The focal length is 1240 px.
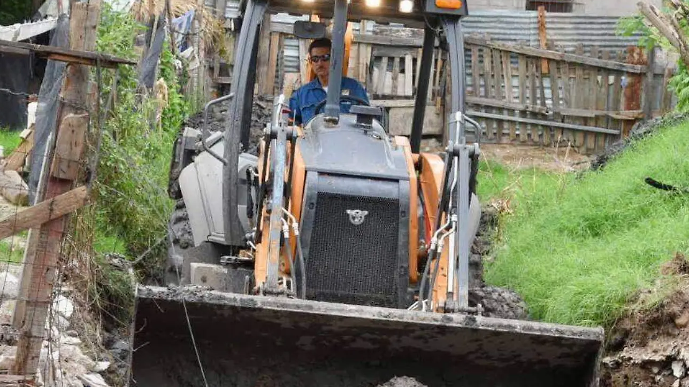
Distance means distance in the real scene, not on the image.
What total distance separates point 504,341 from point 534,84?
12368 millimetres

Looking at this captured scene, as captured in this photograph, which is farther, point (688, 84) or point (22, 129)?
point (22, 129)

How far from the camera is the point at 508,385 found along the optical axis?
7.17 meters

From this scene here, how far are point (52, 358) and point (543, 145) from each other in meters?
13.6

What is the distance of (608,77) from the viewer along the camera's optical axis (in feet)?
61.7

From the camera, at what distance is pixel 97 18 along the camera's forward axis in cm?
646

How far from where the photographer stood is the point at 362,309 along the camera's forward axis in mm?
6789

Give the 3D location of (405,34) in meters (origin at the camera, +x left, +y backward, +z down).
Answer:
(-0.91, -18.37, -2.37)

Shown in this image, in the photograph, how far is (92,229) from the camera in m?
7.21

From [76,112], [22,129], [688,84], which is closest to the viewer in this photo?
[76,112]

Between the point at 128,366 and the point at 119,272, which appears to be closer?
the point at 128,366

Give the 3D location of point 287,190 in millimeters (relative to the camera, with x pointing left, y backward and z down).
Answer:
(352, -7680, -21)

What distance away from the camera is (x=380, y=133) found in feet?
26.3

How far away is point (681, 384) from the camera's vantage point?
299 inches

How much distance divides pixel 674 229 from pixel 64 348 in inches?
199

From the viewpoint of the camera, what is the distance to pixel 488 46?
1876cm

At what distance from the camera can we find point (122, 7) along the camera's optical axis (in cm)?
1630

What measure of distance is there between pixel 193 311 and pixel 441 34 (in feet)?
8.85

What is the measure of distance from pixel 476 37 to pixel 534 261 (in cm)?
875

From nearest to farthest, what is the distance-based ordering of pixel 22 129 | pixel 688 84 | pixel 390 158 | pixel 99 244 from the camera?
pixel 390 158 < pixel 99 244 < pixel 688 84 < pixel 22 129

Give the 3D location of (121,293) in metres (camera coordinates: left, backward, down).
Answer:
(1.51, -8.42, 0.67)

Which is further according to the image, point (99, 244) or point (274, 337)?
point (99, 244)

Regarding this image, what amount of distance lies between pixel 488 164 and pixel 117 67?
10.7m
